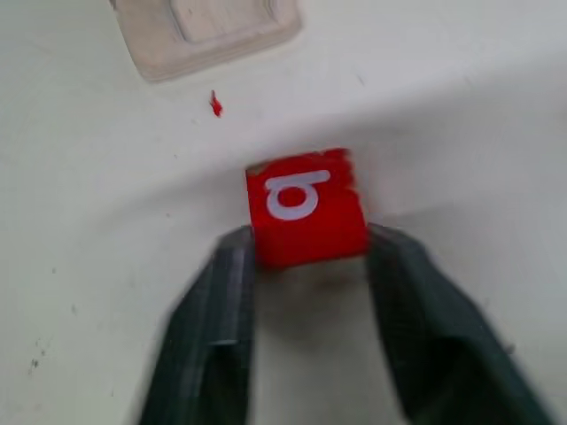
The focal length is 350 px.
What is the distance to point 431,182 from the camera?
110 millimetres

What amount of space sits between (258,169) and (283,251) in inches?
0.99

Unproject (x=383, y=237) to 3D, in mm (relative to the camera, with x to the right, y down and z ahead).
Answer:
(25, 6, 84)

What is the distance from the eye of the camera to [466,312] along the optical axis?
63 mm

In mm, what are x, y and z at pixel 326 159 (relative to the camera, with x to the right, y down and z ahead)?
(14, -15, 100)

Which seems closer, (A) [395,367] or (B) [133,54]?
(A) [395,367]

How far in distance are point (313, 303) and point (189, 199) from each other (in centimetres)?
5.0

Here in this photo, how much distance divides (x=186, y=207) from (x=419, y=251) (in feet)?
0.229

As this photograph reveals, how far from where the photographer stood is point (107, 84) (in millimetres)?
122

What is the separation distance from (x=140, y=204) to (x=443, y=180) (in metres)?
0.096

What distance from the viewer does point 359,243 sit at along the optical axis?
0.091 metres

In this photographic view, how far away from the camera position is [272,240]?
93mm

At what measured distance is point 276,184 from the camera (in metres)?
0.098

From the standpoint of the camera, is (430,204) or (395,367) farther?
(430,204)

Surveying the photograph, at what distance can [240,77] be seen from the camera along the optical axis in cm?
12.3

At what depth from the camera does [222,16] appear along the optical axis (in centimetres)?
12.5

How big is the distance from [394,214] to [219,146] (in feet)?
0.199

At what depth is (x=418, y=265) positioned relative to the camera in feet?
0.235

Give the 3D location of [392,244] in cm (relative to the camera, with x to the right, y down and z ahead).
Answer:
(2.6, 0.7, 7.9)

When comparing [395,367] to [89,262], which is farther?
[89,262]

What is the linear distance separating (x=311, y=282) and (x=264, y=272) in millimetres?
14
